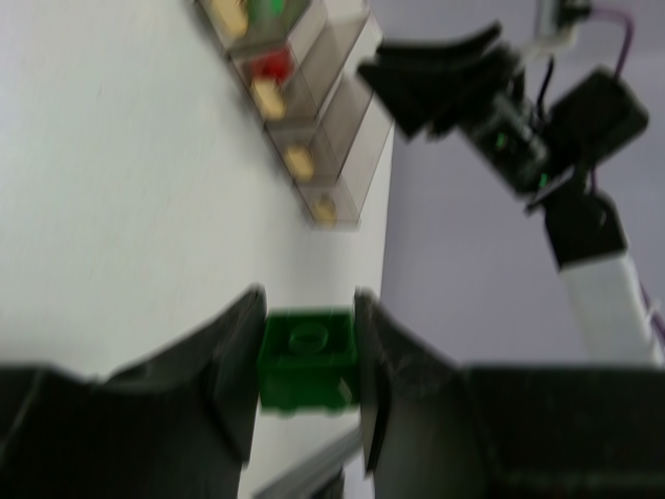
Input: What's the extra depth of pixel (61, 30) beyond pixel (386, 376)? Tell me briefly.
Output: My estimate is 169 millimeters.
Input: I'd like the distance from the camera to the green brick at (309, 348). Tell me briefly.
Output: 134 millimeters from the camera.
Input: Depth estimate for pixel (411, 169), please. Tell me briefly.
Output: It's roughly 853 millimeters from the lens.
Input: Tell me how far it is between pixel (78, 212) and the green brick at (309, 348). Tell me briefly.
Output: About 206 millimeters apart.
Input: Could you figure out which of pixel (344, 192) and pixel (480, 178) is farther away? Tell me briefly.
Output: Pixel (480, 178) is further.
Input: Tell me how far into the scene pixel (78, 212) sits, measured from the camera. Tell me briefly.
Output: Its depth is about 260 millimeters.
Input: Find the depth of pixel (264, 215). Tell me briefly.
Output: About 440 millimeters.
